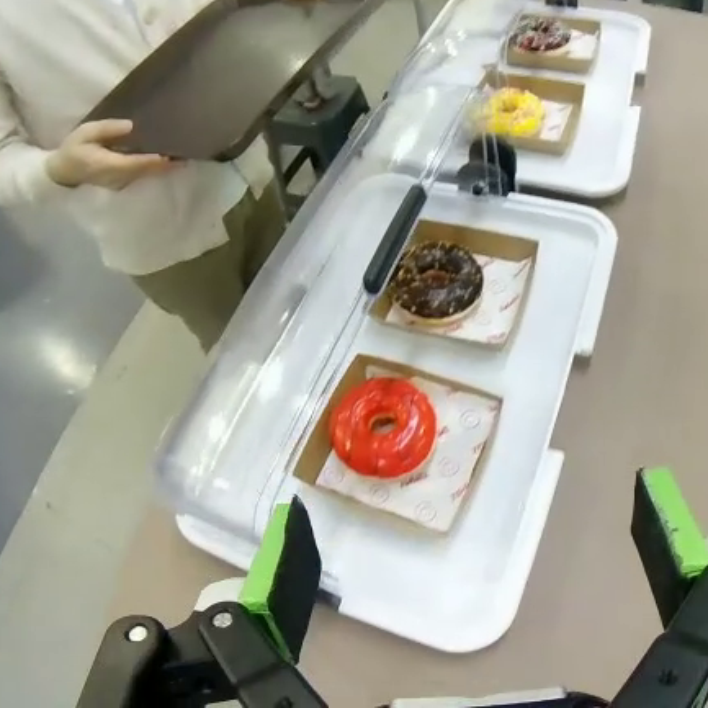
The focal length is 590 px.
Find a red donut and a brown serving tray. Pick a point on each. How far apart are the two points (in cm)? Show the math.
Red donut: pixel (381, 425), depth ≈ 51.4 cm
Brown serving tray: pixel (200, 98), depth ≈ 54.3 cm
Gap in the image plane ≈ 36.9 cm
Depth gap = 54.3 - 51.4 = 2.9 cm
Distance = √(gap in the image plane² + depth gap²) = √(36.9² + 2.9²) = 37.0 cm
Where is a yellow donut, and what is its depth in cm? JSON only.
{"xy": [512, 112], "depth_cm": 70.8}
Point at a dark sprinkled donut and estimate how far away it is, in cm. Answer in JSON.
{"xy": [437, 283], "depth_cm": 56.9}
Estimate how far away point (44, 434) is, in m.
1.593
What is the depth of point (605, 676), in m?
0.383
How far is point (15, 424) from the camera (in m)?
1.623
